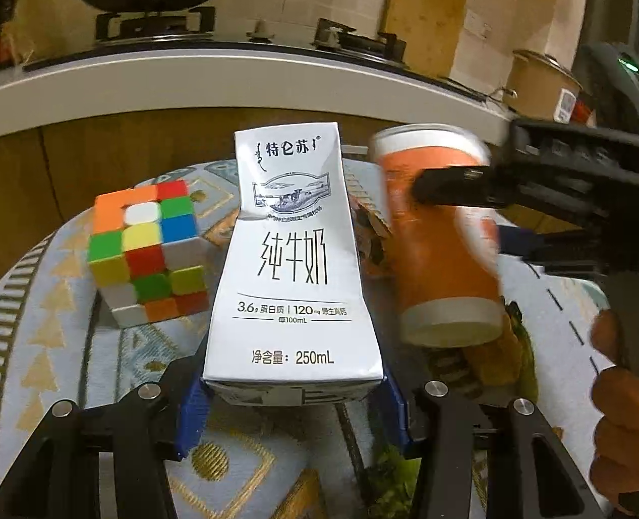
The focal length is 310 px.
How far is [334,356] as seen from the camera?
0.092 meters

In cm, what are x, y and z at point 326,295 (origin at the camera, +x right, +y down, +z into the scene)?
(0.2, 1.3, 11.0)

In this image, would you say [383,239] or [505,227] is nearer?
[505,227]

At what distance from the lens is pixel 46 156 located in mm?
212

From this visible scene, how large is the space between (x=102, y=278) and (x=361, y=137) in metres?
0.316

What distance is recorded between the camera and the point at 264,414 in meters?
0.132

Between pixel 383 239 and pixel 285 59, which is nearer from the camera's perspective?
pixel 383 239

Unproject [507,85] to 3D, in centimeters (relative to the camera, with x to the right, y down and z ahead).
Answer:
(64.9, -57.4, 78.5)

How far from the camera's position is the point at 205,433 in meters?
0.118

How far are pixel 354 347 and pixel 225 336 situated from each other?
41mm

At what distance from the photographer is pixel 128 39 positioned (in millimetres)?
332

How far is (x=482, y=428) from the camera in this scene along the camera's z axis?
0.065 m

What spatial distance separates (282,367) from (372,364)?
0.027 m

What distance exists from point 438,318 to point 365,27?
949mm

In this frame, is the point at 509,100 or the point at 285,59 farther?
the point at 509,100

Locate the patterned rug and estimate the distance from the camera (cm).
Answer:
[42, 349], 11.7 cm

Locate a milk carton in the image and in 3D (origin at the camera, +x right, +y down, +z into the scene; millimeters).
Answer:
(291, 268), at (-10, 3, 117)

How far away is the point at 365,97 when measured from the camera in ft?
0.994

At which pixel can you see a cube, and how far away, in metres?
(148, 250), 0.121 metres

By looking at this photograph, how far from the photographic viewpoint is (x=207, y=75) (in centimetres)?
23.0
